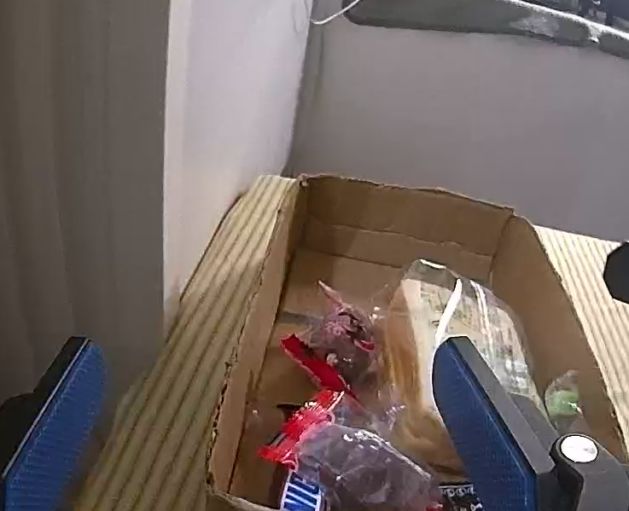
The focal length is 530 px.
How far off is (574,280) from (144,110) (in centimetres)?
36.4

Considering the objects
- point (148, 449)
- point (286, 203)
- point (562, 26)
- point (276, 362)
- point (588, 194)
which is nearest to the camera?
point (148, 449)

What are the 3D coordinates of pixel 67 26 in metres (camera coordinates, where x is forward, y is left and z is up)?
(0.197, 0.108, 0.100)

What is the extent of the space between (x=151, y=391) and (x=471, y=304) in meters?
0.176

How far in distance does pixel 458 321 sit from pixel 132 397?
6.75 inches

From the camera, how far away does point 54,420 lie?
8.4cm

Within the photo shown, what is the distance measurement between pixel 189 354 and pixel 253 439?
0.237ft

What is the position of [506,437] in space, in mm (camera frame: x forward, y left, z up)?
(82, -33, -31)

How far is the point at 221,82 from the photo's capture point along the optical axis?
0.329 metres

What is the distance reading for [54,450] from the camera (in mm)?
82

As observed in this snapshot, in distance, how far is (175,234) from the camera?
0.904 ft

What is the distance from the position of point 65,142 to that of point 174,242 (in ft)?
0.267

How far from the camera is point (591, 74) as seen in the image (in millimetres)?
763

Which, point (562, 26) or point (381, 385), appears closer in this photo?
point (381, 385)

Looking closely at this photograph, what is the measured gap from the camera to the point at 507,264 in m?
0.357

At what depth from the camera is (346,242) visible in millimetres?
378

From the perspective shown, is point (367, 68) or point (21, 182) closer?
point (21, 182)

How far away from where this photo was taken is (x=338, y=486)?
0.618 ft

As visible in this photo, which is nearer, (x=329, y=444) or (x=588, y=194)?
(x=329, y=444)

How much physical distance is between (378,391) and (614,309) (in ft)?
0.856

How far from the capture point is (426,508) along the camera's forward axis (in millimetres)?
198

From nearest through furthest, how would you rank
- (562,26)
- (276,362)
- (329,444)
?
1. (329,444)
2. (276,362)
3. (562,26)

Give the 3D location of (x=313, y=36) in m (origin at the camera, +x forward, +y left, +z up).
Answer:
(0.793, -0.002, 0.350)
